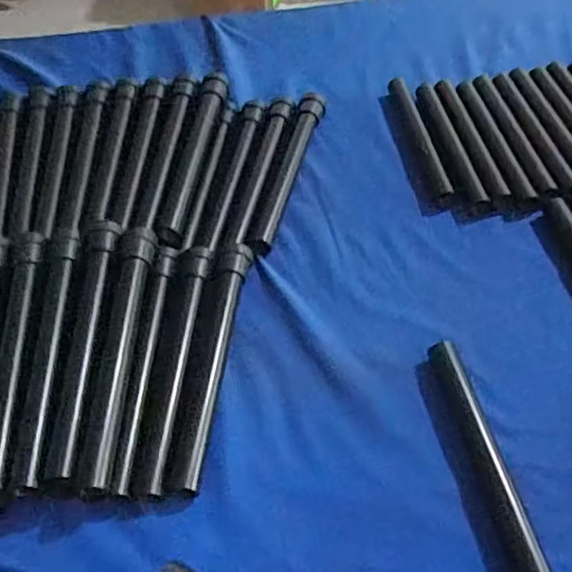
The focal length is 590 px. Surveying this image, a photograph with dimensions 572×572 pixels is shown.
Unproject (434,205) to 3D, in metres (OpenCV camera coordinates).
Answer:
(0.163, -0.089, 0.652)

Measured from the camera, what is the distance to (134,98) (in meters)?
0.71

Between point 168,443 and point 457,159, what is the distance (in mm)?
435

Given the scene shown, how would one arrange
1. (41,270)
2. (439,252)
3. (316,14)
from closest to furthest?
(41,270) → (439,252) → (316,14)

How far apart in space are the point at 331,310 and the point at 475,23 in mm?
544

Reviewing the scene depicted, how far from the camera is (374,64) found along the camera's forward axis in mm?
817

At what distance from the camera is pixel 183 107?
2.298ft

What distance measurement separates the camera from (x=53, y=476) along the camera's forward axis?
1.470ft

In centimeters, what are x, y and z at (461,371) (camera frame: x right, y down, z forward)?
(14.9, 7.3, 50.3)

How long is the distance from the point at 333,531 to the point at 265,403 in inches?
4.68

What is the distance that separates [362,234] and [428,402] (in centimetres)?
20.6

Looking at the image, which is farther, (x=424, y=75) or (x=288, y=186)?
(x=424, y=75)

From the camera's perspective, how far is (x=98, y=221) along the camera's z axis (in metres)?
0.59

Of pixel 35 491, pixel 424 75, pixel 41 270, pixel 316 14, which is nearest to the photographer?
pixel 35 491

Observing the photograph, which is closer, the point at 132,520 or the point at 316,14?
the point at 132,520

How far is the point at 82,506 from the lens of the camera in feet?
1.46

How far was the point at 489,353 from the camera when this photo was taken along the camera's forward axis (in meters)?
0.54

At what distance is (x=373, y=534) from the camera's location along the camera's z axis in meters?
0.45

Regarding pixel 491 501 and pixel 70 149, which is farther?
pixel 70 149

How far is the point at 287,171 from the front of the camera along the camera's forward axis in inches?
26.85

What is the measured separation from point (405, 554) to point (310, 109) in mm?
508

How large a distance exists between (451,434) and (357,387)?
0.09 m

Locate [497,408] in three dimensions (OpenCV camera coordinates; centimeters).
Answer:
(18.1, 10.5, 50.7)
